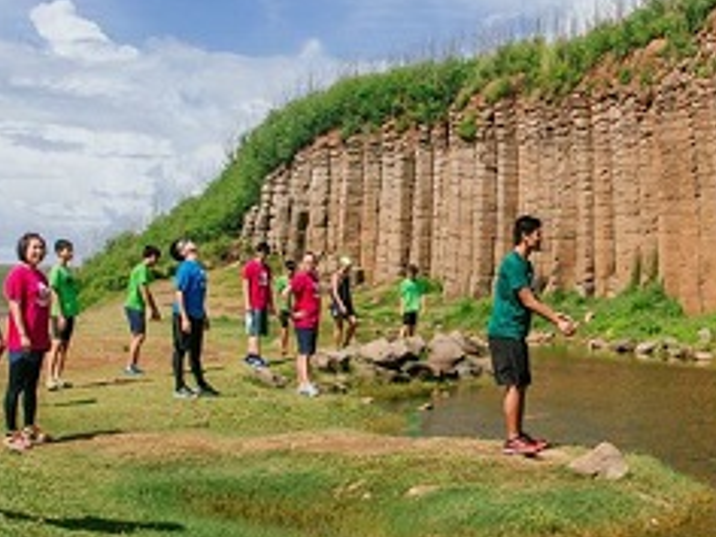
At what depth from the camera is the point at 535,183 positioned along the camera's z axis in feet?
133

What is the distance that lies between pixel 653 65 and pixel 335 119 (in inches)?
659

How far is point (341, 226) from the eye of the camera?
48.4 m

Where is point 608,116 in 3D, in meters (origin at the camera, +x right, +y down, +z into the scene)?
(7.80, -4.72, 38.02)

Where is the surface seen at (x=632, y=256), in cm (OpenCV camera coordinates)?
(808, -36, 3604)

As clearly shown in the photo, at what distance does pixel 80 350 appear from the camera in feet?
83.5

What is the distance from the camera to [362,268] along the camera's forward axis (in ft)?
154

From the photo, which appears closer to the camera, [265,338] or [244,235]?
[265,338]

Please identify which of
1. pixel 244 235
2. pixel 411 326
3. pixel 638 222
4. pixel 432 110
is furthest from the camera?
pixel 244 235

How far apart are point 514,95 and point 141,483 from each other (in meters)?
33.8

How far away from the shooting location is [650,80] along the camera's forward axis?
37048 millimetres

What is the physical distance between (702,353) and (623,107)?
11842 mm

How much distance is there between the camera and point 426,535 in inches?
397

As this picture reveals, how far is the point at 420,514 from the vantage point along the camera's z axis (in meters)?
10.6

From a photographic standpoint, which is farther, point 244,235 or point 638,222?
point 244,235

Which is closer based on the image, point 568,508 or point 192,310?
point 568,508

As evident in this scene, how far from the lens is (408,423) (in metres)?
17.5

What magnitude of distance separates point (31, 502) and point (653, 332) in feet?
78.1

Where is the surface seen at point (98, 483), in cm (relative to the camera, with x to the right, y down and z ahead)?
(-221, 184, 1104)

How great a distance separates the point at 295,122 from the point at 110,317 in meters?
17.7

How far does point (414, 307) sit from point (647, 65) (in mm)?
15824

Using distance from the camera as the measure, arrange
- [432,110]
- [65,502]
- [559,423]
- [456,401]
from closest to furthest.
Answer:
[65,502] < [559,423] < [456,401] < [432,110]

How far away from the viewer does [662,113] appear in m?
35.5
